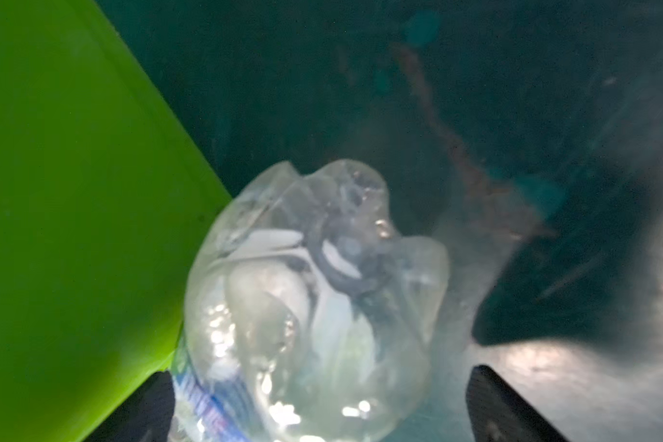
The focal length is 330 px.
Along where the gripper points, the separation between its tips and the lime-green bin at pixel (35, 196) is 2 cm.
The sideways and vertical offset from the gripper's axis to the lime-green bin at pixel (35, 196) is 8 cm left and 5 cm up.
